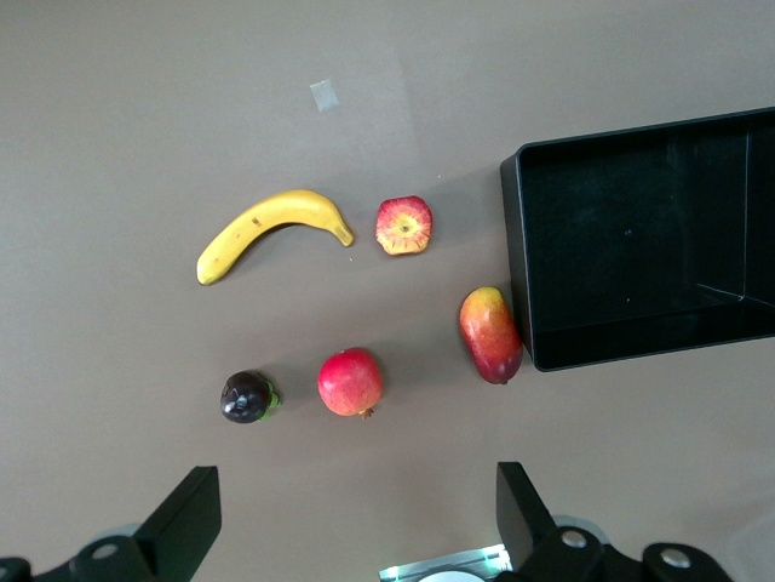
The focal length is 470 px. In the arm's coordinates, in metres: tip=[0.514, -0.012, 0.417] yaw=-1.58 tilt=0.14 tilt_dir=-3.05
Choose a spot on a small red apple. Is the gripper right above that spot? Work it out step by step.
Small red apple: pixel (405, 218)
Where the gripper would land: (377, 268)
Offset right in the image ≈ 0.032 m
Offset up in the image ≈ 0.063 m
Image right, in the arm's axes = (cos(yaw), sin(yaw)) = (cos(-1.58), sin(-1.58)) = (-0.009, -1.000)
Image up, in the arm's axes = (-sin(yaw), cos(yaw)) = (1.000, -0.009)
Move = offset right · image right + offset up · image up = 0.032 · (-0.009, -1.000) + 0.063 · (1.000, -0.009) = (0.063, -0.033) m
Target = tip + move = (0.514, -0.012) + (0.063, -0.033) = (0.577, -0.045) m
Length of the move = √(0.063² + (-0.033)²) = 0.071 m
Lined up (within 0.02 m)? 0.071 ≥ 0.02, so no
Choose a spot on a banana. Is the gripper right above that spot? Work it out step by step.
Banana: pixel (294, 206)
Where the gripper would land: (377, 268)
Offset right in the image ≈ -0.091 m
Offset up in the image ≈ 0.077 m
Image right, in the arm's axes = (cos(yaw), sin(yaw)) = (cos(-1.58), sin(-1.58)) = (-0.009, -1.000)
Image up, in the arm's axes = (-sin(yaw), cos(yaw)) = (1.000, -0.009)
Move = offset right · image right + offset up · image up = -0.091 · (-0.009, -1.000) + 0.077 · (1.000, -0.009) = (0.078, 0.090) m
Target = tip + move = (0.514, -0.012) + (0.078, 0.090) = (0.592, 0.078) m
Length of the move = √(0.078² + 0.090²) = 0.119 m
Lined up (within 0.02 m)? 0.119 ≥ 0.02, so no
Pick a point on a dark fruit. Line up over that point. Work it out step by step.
Dark fruit: pixel (248, 397)
Where the gripper would land: (377, 268)
Offset right in the image ≈ -0.156 m
Offset up in the image ≈ -0.143 m
Image right, in the arm's axes = (cos(yaw), sin(yaw)) = (cos(-1.58), sin(-1.58)) = (-0.009, -1.000)
Image up, in the arm's axes = (-sin(yaw), cos(yaw)) = (1.000, -0.009)
Move = offset right · image right + offset up · image up = -0.156 · (-0.009, -1.000) + (-0.143) · (1.000, -0.009) = (-0.142, 0.157) m
Target = tip + move = (0.514, -0.012) + (-0.142, 0.157) = (0.372, 0.145) m
Length of the move = √((-0.142)² + 0.157²) = 0.212 m
Lined up before the move (within 0.02 m)? 0.212 ≥ 0.02, so no
